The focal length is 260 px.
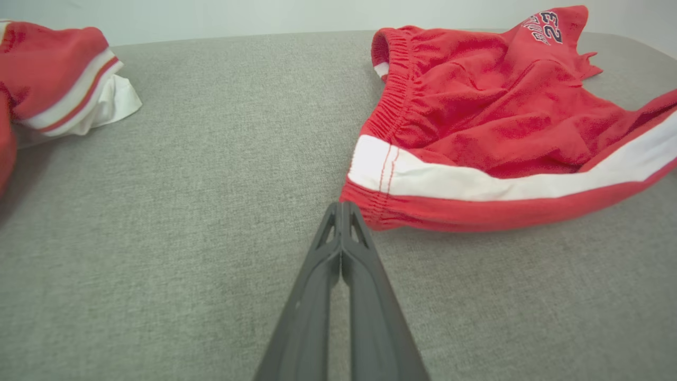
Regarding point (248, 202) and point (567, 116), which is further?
point (567, 116)

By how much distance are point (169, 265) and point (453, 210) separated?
0.13 meters

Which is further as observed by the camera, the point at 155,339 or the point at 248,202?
the point at 248,202

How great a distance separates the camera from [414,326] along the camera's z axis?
0.373 feet

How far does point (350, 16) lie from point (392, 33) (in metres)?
0.34

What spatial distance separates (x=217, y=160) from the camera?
0.516 feet

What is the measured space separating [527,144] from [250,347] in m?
0.19

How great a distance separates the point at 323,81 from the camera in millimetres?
217

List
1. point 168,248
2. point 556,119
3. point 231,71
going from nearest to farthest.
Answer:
point 168,248, point 556,119, point 231,71

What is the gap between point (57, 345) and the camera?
0.10 m

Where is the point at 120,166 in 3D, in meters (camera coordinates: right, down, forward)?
(-0.131, -0.010, 0.152)

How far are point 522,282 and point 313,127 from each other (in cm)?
15.0

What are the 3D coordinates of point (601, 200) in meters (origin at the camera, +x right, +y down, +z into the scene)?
(0.146, 0.009, 0.137)

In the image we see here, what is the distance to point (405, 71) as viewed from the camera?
172 millimetres

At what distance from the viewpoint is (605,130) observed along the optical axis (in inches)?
7.02

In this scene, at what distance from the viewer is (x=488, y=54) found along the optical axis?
212 millimetres

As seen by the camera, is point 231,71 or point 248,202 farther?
point 231,71

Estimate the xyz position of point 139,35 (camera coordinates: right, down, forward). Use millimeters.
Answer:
(-322, -240, 405)

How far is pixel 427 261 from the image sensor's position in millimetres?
129

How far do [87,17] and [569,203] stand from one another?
615 mm

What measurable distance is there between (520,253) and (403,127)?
0.305 ft

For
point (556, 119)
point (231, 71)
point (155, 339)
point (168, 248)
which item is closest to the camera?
point (155, 339)

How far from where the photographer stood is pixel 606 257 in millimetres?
139
